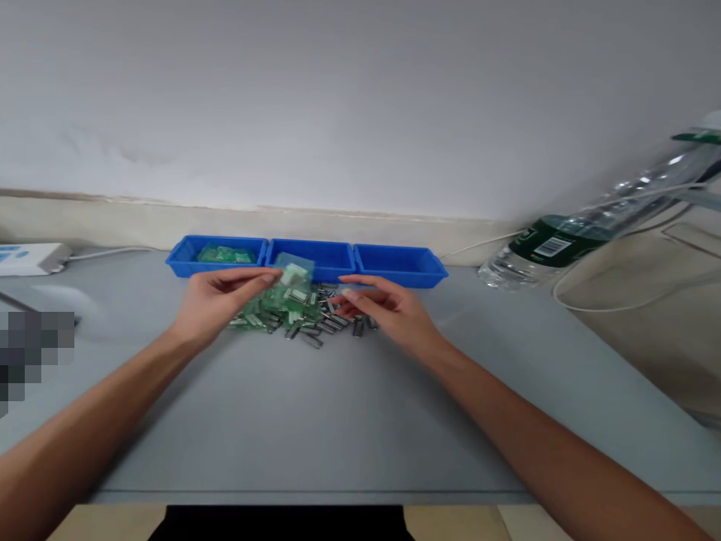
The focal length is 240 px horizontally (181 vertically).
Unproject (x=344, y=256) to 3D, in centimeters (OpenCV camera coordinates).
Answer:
(-3.1, -3.4, 44.1)

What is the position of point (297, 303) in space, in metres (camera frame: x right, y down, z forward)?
(-0.090, 0.063, 0.327)

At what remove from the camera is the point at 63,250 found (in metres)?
0.30

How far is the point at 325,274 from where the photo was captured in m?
0.40

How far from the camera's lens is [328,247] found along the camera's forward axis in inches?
17.27

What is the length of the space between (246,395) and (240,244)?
12.00 inches

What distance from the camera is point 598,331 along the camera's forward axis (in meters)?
0.63

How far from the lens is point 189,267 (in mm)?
325

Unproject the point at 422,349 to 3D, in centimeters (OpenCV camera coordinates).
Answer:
(6.0, 10.6, 26.2)

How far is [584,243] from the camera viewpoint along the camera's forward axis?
0.41m

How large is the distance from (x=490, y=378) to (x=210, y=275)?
308mm

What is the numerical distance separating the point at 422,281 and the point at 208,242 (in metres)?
0.39

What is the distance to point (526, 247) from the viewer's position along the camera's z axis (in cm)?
44.1

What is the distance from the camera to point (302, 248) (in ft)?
1.40

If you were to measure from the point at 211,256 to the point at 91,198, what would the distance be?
8.55 inches

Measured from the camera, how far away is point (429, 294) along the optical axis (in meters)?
0.53

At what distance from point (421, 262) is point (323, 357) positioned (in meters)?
0.29
